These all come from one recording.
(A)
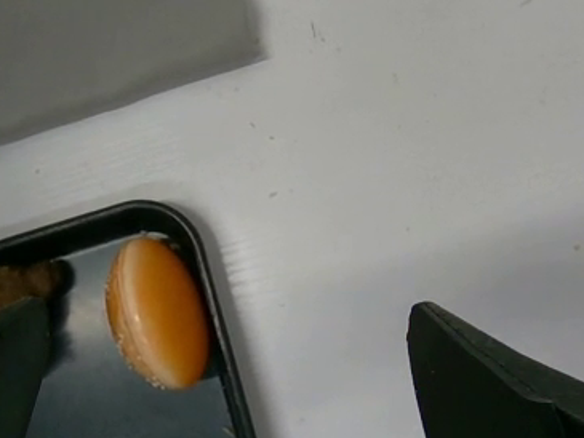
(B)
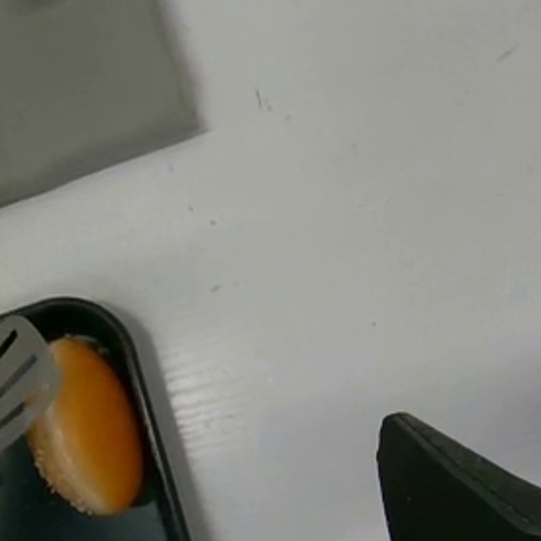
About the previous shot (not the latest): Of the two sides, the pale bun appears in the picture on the left.
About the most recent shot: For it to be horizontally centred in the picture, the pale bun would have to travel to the right.
